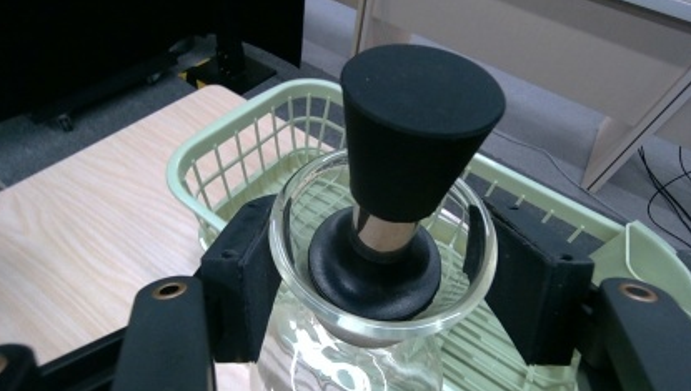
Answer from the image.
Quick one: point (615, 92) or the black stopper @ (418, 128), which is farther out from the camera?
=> point (615, 92)
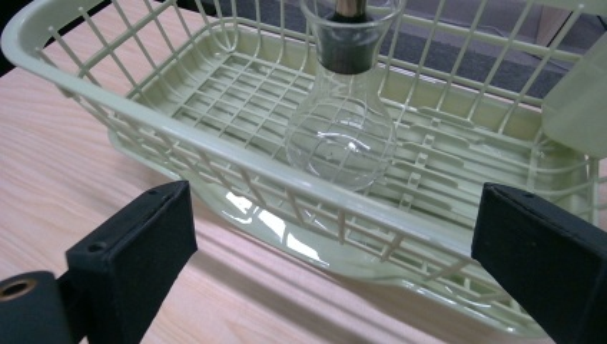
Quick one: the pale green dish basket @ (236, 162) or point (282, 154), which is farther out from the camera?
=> point (282, 154)
